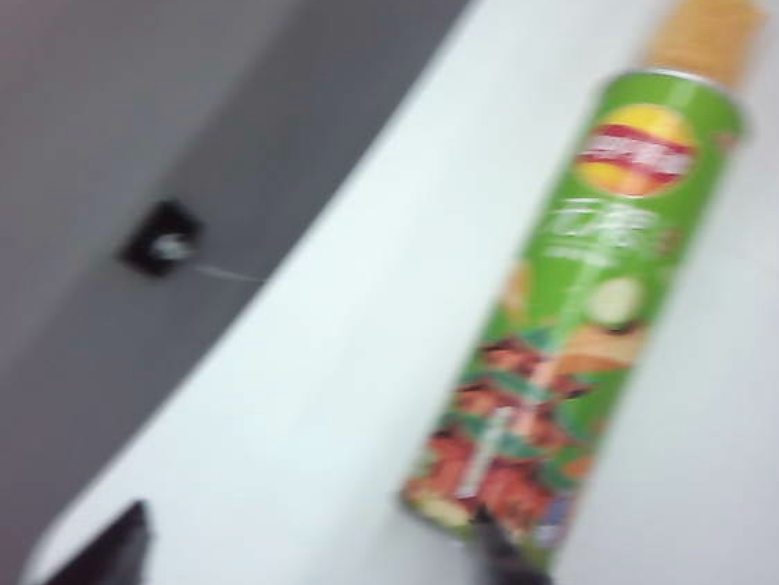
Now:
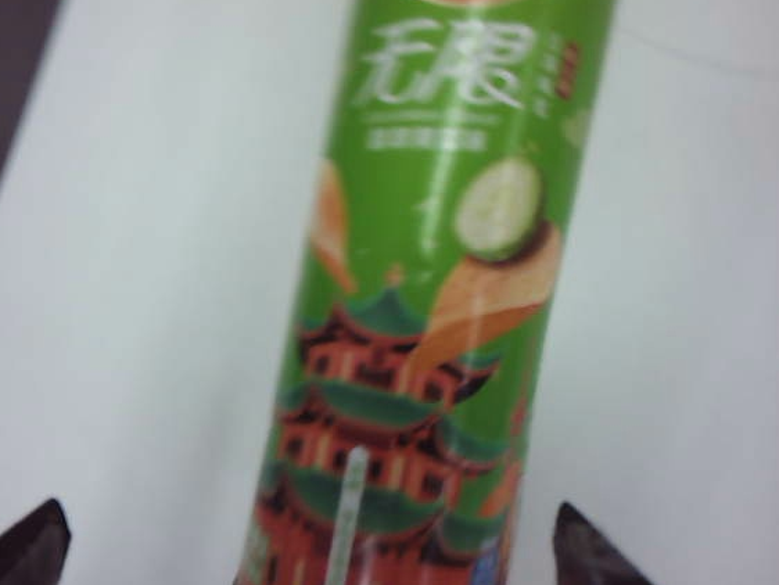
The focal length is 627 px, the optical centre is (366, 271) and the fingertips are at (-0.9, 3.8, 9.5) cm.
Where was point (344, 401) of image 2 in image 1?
[501, 381]
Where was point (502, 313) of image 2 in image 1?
[605, 359]
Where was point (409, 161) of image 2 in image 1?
[568, 265]
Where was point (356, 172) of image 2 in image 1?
[537, 265]
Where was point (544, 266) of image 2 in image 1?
[634, 342]
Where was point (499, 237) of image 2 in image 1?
[612, 317]
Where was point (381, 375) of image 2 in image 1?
[526, 372]
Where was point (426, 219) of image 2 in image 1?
[571, 296]
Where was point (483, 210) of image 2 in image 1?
[606, 300]
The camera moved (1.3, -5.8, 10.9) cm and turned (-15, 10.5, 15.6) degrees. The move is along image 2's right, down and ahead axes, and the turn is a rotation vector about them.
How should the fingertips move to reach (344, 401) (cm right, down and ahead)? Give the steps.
In image 1: (501, 381)
Lens distortion: small
Corrected for the turn = (501, 381) rotated by (15, -10.5, -15.6) degrees = (386, 193)
Shift in y = 193 - 401 = -208 px
Pixels from centre = 193 - 271 = -78 px
Depth = (focal length · move down - pixels from centre · move ahead) / shift = (627 · (-5.8) - (-78) · 10.9) / (-208) = (-3636.6 - (-850.2)) / (-208) = -2786.4 / (-208) = 13.4 cm
Right of the camera = (x - centre x) · depth / focal length = (344 - 366) · 13.4 / 627 = -0.5 cm
Down from the camera = (y - centre y) · depth / focal length = (401 - 271) · 13.4 / 627 = 2.8 cm
Offset = (right, down, depth) - fingertips = (-0.5, 2.8, 13.4) - (-0.9, 3.8, 9.5) = (0.4, -1.0, 3.9) cm
If I closed now, would that point be between the fingertips? no
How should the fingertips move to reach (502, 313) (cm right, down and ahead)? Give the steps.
In image 1: (605, 359)
Lens distortion: small
Corrected for the turn = (605, 359) rotated by (15, -10.5, -15.6) degrees = (475, 145)
Shift in y = 145 - 313 = -168 px
Pixels from centre = 145 - 271 = -126 px
Depth = (focal length · move down - pixels from centre · move ahead) / shift = (627 · (-5.8) - (-126) · 10.9) / (-168) = (-3636.6 - (-1373.4)) / (-168) = -2263.2 / (-168) = 13.5 cm
Right of the camera = (x - centre x) · depth / focal length = (502 - 366) · 13.5 / 627 = 2.9 cm
Down from the camera = (y - centre y) · depth / focal length = (313 - 271) · 13.5 / 627 = 0.9 cm
Offset = (right, down, depth) - fingertips = (2.9, 0.9, 13.5) - (-0.9, 3.8, 9.5) = (3.8, -2.9, 4.0) cm
If I closed now, would that point be between the fingertips? no
